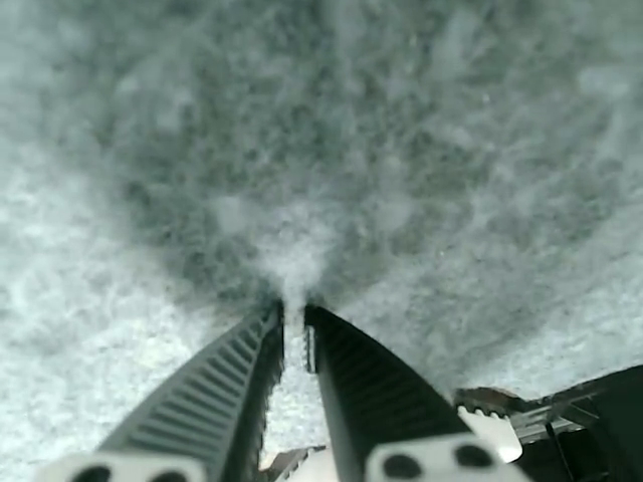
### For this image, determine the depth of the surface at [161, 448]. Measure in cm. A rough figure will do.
About 8 cm from the camera.

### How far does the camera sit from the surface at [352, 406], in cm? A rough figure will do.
Depth: 9 cm.

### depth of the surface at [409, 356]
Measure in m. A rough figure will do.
About 0.16 m from the camera.

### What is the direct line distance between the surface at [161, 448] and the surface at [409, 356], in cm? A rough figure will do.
That's roughly 10 cm.

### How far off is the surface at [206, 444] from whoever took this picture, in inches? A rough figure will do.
3 in, roughly.

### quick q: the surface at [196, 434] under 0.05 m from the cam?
nope

